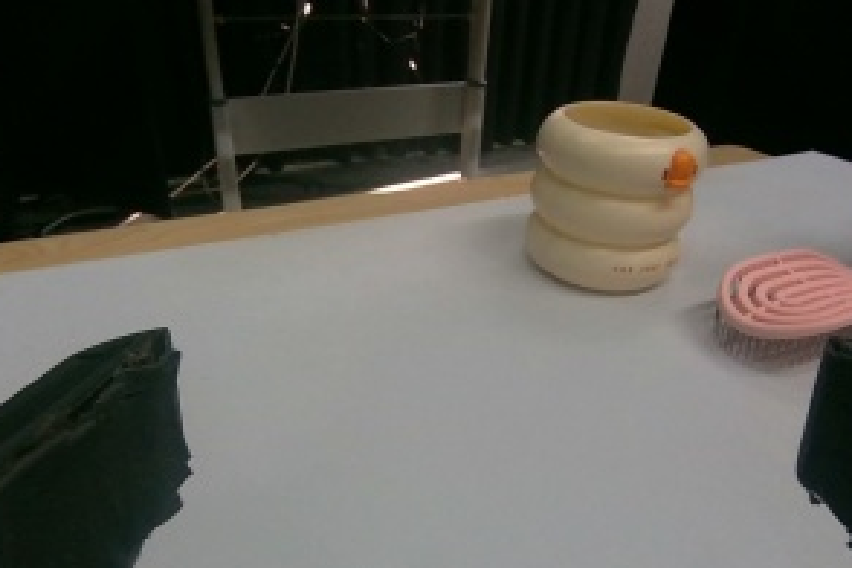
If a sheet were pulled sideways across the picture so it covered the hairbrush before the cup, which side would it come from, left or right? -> right
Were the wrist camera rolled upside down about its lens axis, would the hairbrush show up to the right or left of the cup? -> left
